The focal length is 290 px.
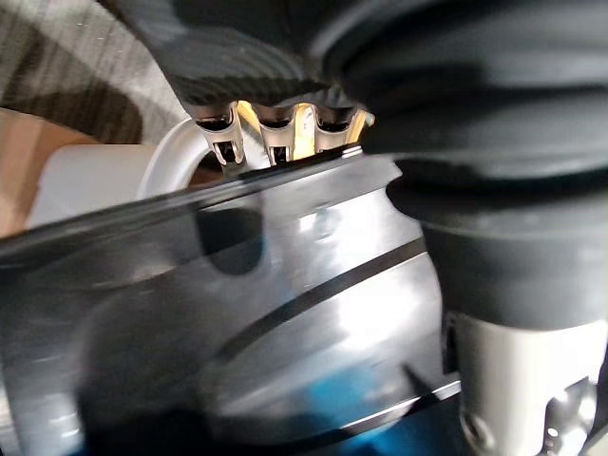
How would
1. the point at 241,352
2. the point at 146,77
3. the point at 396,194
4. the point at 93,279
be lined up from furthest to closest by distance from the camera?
1. the point at 146,77
2. the point at 241,352
3. the point at 93,279
4. the point at 396,194

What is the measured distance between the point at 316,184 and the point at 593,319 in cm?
8.0

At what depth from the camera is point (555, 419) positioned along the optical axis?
0.066 m

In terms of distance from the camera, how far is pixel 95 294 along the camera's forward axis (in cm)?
10.0

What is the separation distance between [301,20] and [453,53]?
0.029 meters

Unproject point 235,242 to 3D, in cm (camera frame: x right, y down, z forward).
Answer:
(-2.8, 0.2, 10.5)

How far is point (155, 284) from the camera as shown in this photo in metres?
0.108

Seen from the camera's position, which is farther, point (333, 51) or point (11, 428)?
point (11, 428)

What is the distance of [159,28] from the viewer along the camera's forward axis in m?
0.066

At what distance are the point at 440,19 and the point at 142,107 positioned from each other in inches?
30.40

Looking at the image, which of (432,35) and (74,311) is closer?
(432,35)

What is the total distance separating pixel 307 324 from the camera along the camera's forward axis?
13.9cm

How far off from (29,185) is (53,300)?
37.6 centimetres

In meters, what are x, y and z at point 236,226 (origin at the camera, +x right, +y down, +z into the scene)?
(-0.027, -0.004, 0.103)

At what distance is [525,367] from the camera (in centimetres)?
6.1

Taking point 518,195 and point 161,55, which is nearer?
point 518,195

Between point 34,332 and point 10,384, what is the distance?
0.068 feet

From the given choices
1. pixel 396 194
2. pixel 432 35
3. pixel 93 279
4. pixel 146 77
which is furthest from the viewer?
pixel 146 77

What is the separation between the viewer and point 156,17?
63 millimetres

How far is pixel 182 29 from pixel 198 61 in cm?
1.1

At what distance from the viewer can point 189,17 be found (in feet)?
0.204

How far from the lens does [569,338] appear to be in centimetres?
5.6

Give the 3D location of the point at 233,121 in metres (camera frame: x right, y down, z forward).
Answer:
(-0.032, -0.047, 0.118)
